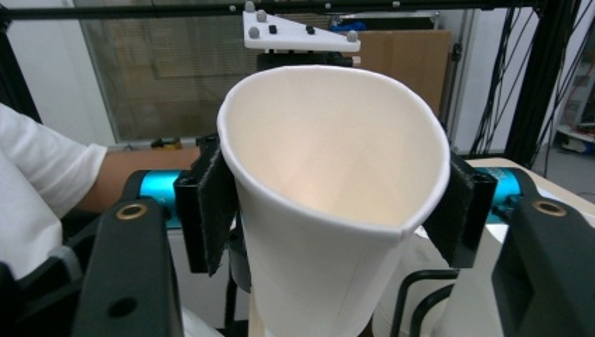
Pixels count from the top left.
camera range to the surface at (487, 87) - 186.7 cm
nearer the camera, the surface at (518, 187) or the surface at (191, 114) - the surface at (518, 187)
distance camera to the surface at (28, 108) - 113.0 cm
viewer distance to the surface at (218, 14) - 100.8 cm
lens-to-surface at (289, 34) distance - 18.5 cm
